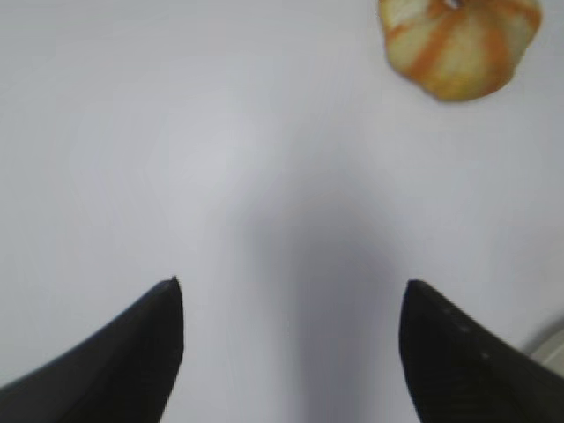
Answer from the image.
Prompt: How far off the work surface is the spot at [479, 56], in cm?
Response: 4.6 cm

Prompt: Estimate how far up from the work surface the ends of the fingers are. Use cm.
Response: 19.2 cm

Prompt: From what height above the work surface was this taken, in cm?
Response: 31.2 cm

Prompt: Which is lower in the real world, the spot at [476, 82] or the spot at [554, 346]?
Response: The spot at [554, 346]

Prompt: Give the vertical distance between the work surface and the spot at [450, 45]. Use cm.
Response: 4.2 cm

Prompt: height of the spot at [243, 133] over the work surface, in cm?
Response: 0.0 cm

